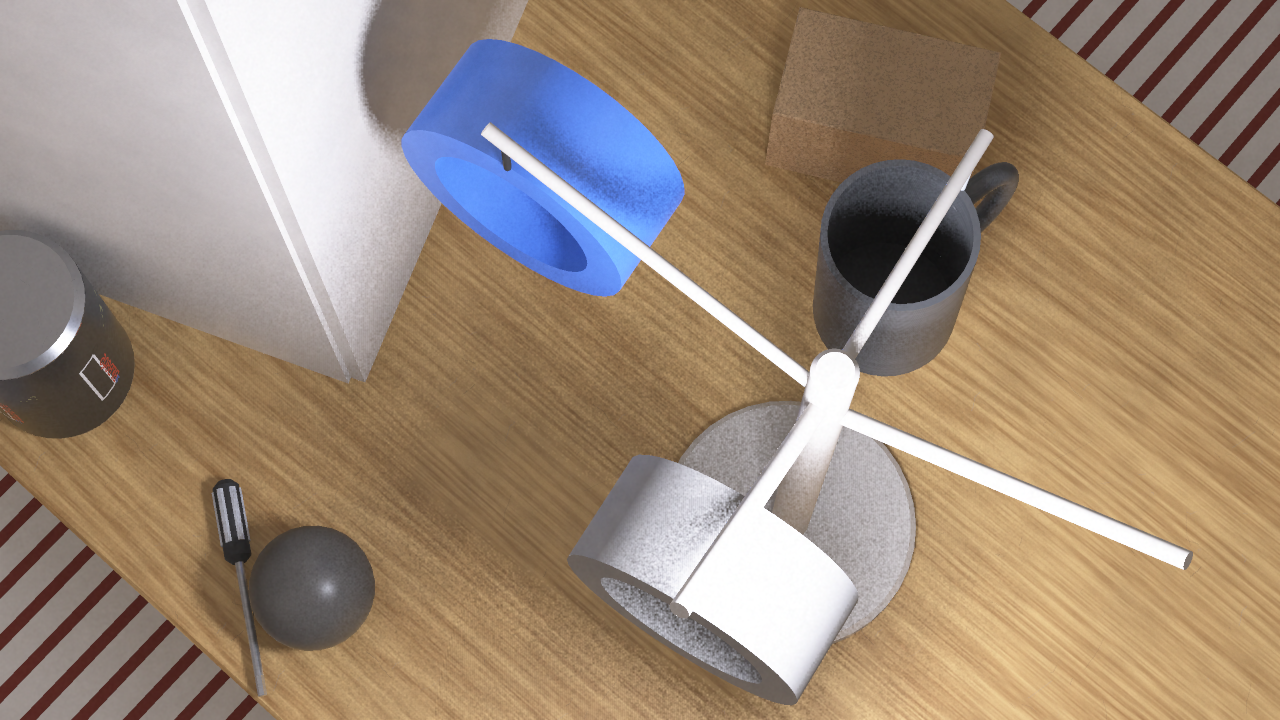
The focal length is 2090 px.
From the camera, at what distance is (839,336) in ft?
3.067

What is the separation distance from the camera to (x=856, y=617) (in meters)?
1.024

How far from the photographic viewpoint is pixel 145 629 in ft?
5.551

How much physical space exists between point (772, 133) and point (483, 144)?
0.286 meters

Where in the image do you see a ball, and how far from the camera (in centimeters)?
(311,588), 98.2 centimeters

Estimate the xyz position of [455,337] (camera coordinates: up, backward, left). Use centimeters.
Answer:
(1.2, -108.2, 9.5)

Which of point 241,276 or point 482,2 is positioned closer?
point 241,276

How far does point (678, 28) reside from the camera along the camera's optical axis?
3.727ft

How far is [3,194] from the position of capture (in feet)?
3.190

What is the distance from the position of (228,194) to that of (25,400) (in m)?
0.214

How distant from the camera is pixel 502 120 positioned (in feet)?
2.691

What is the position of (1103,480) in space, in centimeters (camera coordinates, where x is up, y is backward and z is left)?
(-6.1, -106.0, -23.5)

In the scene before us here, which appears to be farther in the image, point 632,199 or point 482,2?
point 482,2

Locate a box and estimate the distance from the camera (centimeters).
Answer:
(876, 98), 105.1 centimeters

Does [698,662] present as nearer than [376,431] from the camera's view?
Yes

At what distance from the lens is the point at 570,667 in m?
1.030

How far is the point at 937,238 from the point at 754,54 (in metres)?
0.230

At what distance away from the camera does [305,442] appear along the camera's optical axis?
3.494ft

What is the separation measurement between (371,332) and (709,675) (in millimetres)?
240
